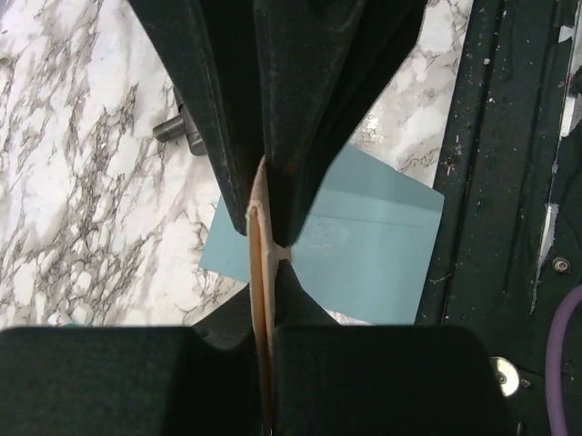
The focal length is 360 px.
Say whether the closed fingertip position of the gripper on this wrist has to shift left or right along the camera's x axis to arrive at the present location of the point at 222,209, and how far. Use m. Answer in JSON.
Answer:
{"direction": "left", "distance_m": 0.070}

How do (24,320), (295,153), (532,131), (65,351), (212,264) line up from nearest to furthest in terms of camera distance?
(65,351)
(295,153)
(532,131)
(212,264)
(24,320)

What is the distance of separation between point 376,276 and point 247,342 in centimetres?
26.6

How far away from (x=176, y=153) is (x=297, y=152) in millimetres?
364

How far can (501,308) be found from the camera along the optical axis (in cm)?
28.7

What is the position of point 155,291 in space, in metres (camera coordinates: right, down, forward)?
(-0.153, 0.075, 0.390)

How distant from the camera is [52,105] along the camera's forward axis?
49.8 cm

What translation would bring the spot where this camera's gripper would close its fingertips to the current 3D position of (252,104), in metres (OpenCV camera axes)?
(-0.005, -0.052, -0.050)

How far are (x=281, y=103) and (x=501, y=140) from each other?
0.30 m

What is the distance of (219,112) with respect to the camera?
87mm

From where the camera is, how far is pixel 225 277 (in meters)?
0.37

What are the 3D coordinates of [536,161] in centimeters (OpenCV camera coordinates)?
(20.5, -5.2, 29.9)

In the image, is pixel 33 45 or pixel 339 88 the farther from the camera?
pixel 33 45

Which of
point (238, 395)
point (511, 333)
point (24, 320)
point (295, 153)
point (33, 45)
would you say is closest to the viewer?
point (238, 395)

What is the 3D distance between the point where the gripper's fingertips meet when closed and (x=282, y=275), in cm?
2.6

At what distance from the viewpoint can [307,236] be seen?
1.138ft

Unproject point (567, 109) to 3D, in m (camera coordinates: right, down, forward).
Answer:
(0.232, -0.096, 0.298)

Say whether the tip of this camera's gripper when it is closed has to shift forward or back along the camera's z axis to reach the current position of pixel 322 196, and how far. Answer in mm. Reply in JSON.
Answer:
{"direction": "forward", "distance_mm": 201}

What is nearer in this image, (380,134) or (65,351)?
(65,351)

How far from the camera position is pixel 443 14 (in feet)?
1.14

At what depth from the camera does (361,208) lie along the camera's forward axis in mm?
336

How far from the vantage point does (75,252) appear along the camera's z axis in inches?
17.14

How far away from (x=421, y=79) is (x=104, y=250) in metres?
0.40

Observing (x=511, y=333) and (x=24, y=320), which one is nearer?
(x=511, y=333)

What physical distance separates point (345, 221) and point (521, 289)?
6.12 inches

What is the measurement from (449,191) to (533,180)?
0.07 m

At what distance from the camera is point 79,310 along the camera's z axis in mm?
417
